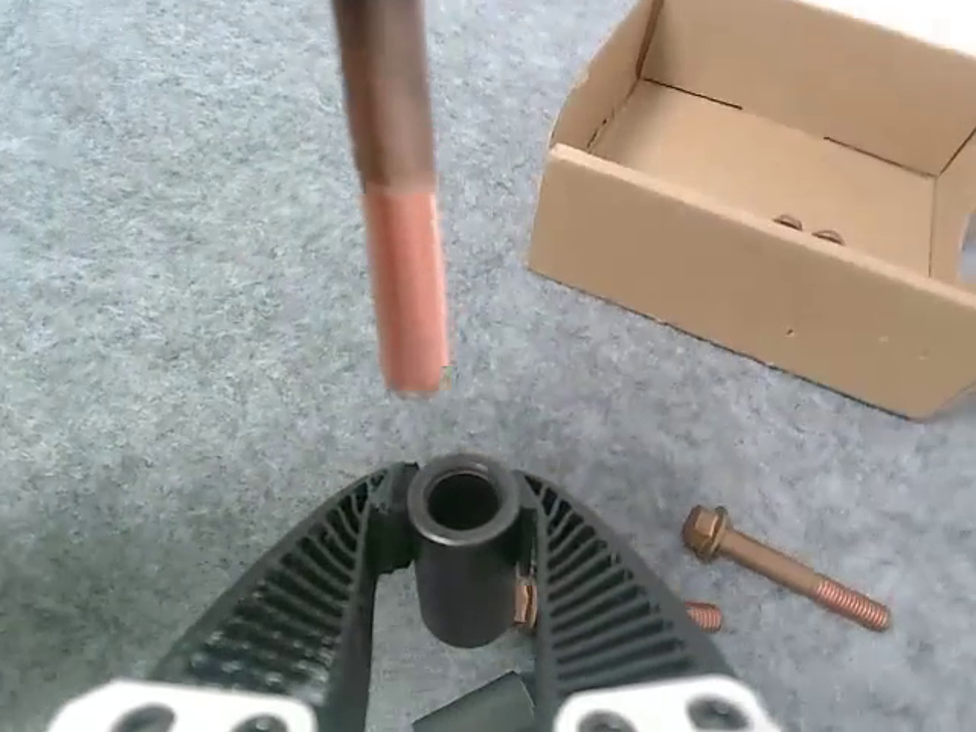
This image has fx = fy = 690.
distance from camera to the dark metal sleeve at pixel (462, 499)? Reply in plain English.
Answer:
It's about 11.4 centimetres away.
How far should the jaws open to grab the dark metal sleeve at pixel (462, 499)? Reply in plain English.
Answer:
My estimate is 1.7 centimetres.
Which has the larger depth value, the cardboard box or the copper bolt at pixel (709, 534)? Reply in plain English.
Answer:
The cardboard box.
